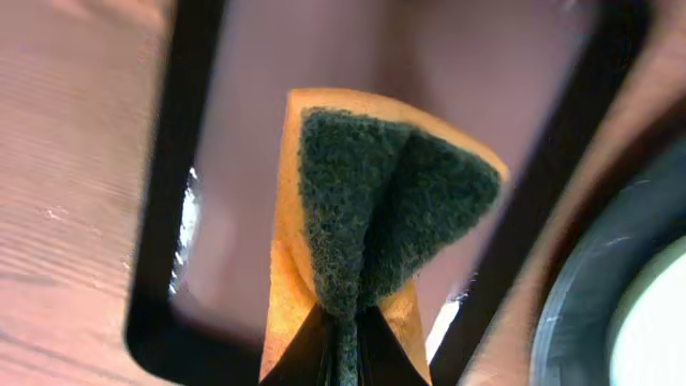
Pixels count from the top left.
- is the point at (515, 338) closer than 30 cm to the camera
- Yes
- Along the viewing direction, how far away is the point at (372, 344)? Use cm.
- 6.7 cm.
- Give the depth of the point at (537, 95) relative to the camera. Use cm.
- 18.1 cm or so.
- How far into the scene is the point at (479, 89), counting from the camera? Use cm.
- It's 18.3 cm away.
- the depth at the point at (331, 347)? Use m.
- Close to 0.078 m.
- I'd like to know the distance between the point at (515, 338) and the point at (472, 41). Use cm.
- About 18.4 cm apart.
